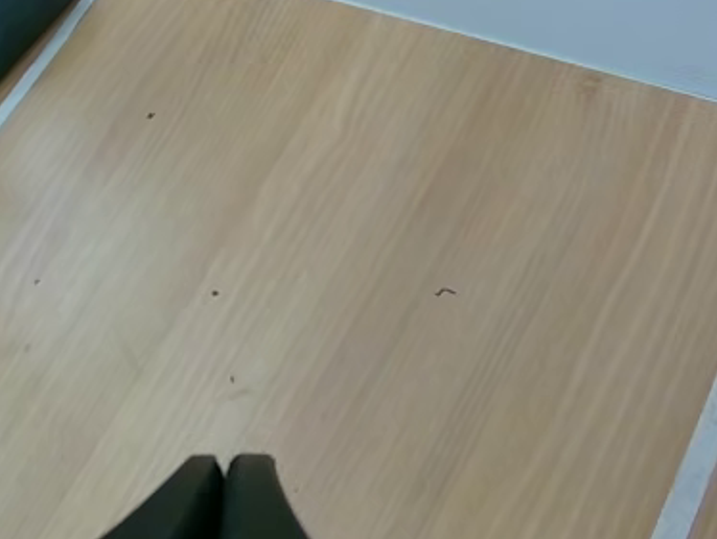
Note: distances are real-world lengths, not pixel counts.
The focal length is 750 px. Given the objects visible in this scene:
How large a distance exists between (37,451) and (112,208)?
0.142m

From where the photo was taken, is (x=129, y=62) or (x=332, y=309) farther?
(x=129, y=62)

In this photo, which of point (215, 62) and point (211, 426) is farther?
point (215, 62)

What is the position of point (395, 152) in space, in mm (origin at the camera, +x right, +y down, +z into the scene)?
(19, -63, 406)

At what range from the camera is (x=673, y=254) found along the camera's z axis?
1.162 feet

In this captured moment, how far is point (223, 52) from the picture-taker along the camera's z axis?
18.13 inches

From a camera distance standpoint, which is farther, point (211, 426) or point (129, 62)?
point (129, 62)

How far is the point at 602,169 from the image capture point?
37.9 cm

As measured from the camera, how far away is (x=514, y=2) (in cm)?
39.2

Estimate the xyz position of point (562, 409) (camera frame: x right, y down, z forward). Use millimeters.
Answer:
(89, 62, 334)

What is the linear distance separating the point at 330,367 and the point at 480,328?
7.4cm

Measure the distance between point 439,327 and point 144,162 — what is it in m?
0.203

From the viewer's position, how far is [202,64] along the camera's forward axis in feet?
1.508

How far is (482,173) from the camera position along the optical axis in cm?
39.1

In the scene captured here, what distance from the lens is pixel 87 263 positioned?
0.413 meters

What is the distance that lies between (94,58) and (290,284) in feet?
0.729

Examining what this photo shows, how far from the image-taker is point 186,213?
1.362ft

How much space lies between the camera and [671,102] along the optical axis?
1.269 feet

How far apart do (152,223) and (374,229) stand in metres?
0.127

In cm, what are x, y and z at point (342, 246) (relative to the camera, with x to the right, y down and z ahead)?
(-0.9, -1.2, 38.8)

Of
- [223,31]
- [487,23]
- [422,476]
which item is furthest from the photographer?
[223,31]

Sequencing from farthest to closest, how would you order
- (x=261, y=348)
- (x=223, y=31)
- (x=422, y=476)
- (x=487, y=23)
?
(x=223, y=31), (x=487, y=23), (x=261, y=348), (x=422, y=476)

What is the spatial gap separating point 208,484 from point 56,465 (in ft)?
0.989
